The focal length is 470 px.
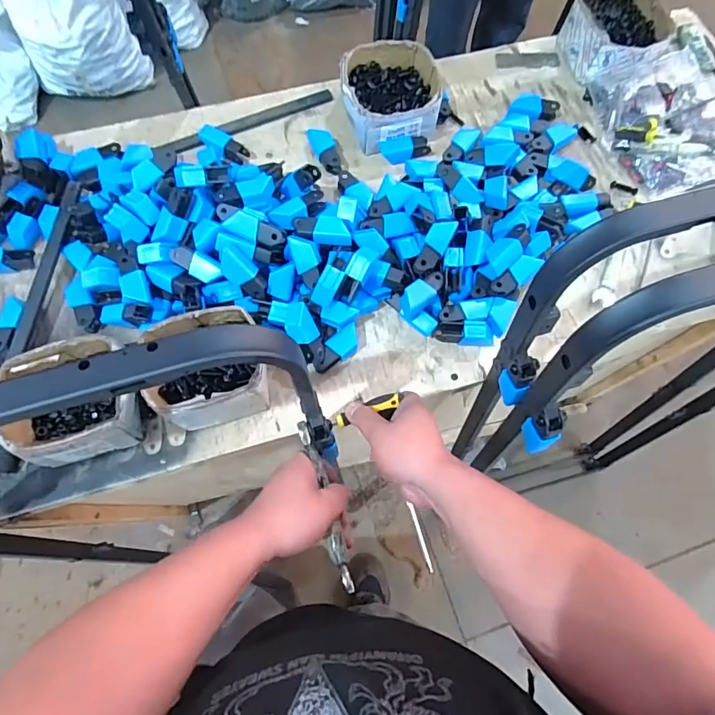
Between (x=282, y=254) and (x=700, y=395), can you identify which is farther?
(x=700, y=395)

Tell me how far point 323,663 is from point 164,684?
125 millimetres

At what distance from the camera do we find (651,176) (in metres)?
0.83

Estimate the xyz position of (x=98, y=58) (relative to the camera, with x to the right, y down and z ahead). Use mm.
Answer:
(-990, -1143, 1790)

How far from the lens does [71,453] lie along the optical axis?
1.962 feet

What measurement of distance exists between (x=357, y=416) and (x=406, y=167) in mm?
499

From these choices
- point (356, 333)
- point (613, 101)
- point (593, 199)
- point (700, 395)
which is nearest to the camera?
point (356, 333)

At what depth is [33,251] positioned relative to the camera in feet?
2.43

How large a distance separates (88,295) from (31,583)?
1088 millimetres

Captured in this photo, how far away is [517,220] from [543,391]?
1.045 feet

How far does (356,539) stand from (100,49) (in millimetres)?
1993

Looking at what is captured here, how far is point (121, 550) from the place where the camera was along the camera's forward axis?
0.92m

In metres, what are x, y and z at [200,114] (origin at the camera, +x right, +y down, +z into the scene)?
(-0.286, -0.441, 0.853)

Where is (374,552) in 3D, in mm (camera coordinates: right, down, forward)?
(47, 555, 1337)

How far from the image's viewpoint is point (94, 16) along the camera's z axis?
169.8 cm

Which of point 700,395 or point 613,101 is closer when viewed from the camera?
point 613,101

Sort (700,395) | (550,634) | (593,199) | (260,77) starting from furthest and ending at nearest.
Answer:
(260,77)
(700,395)
(593,199)
(550,634)

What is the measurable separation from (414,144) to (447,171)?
0.09m

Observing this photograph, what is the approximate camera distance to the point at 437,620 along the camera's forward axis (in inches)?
49.47

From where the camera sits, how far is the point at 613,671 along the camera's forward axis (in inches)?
11.79

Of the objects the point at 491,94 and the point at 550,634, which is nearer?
the point at 550,634

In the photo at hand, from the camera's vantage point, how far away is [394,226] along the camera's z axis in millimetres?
721

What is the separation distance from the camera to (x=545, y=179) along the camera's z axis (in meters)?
0.81
